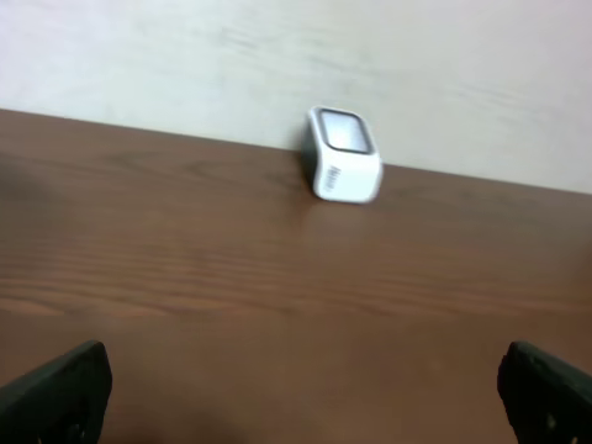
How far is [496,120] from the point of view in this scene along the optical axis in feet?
2.29

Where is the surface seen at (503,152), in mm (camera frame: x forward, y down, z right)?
(745, -132, 393)

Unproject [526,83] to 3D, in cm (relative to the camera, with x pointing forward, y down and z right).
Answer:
(67.0, -23.7, 39.2)

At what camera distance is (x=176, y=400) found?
0.812 feet

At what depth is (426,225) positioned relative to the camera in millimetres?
534

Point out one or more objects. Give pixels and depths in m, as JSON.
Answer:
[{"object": "scanner", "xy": [343, 154], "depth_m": 0.493}]

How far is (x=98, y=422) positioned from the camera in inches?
3.63

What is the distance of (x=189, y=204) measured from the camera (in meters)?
0.42

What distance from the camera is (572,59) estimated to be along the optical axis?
0.67 m

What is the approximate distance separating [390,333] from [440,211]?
0.29 metres

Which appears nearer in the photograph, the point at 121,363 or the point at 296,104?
the point at 121,363

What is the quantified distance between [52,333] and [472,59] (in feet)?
2.13

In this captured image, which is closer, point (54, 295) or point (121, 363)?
point (121, 363)

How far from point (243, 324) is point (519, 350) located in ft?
0.81

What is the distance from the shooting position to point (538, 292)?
46.5 centimetres

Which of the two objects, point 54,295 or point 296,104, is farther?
point 296,104

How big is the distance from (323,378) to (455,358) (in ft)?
0.42

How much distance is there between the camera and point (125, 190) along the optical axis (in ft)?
1.36
